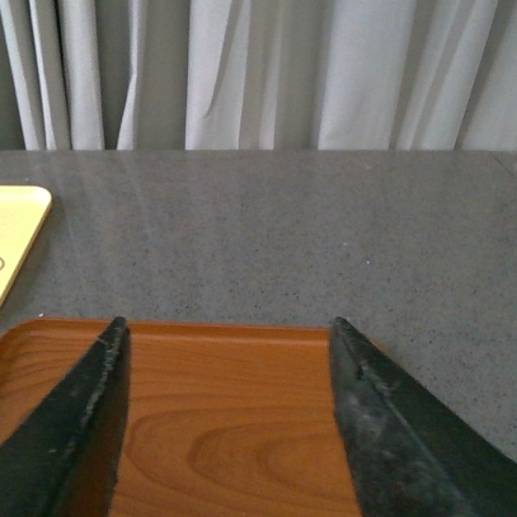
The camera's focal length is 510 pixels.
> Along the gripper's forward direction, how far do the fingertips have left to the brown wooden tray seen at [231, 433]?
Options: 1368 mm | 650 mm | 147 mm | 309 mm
147 mm
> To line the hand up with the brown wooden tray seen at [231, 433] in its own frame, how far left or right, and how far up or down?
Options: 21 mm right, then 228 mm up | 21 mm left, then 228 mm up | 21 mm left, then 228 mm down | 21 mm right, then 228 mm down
21 mm right, then 228 mm down
